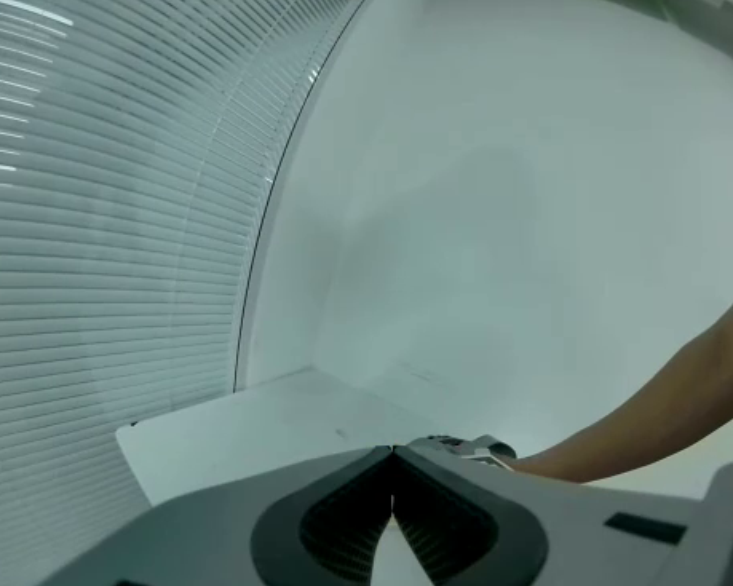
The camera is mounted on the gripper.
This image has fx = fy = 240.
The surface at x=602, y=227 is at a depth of 44 centimeters.
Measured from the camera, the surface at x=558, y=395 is 46 centimeters away.
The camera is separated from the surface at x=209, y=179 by 42 centimeters.
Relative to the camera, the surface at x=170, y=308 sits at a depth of 40 centimeters.
